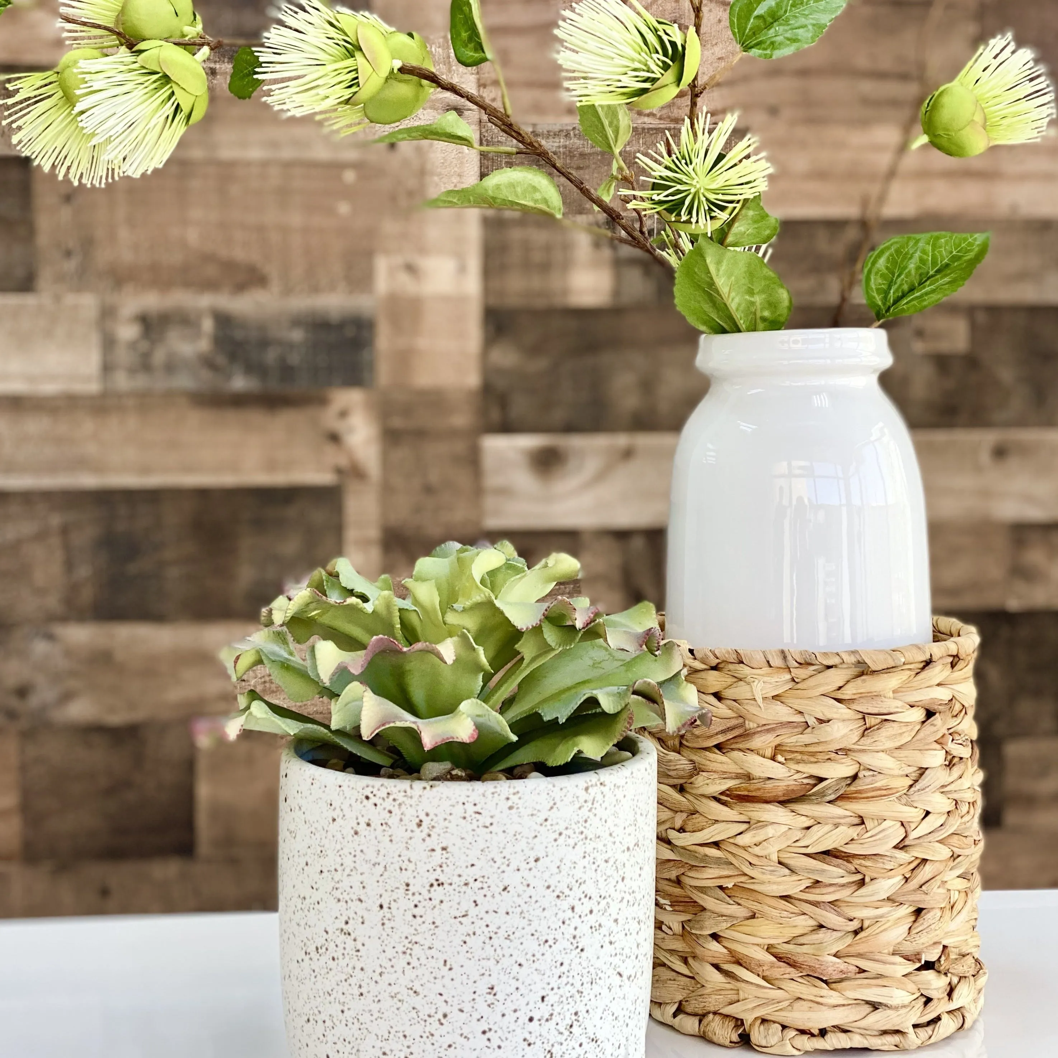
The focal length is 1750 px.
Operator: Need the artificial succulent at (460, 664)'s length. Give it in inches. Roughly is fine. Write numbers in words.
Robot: Seven inches.
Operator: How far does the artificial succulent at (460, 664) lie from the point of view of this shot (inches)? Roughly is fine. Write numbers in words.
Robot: Twenty-five inches.
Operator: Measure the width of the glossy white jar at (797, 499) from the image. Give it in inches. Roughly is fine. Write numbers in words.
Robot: Four inches.
